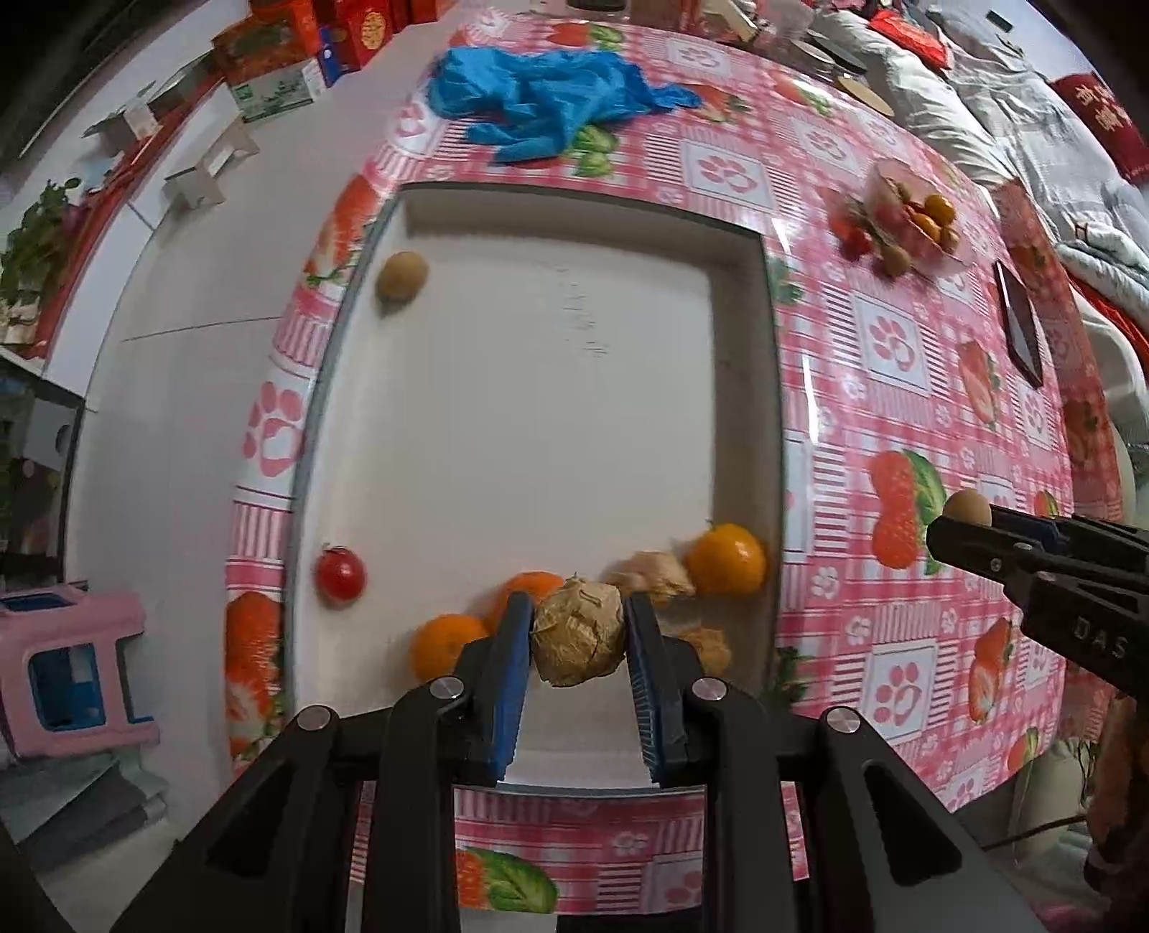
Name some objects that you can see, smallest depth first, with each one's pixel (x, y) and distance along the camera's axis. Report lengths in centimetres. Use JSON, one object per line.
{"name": "orange fruit", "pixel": [436, 648], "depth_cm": 16.1}
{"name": "orange fruit", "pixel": [253, 619], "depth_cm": 16.2}
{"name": "orange fruit", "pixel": [538, 585], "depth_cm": 17.2}
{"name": "red tomato", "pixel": [340, 578], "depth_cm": 17.3}
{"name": "orange fruit", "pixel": [727, 559], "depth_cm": 18.1}
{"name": "white rectangular tray", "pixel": [513, 380], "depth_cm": 21.3}
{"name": "red tomato", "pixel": [858, 243], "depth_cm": 25.3}

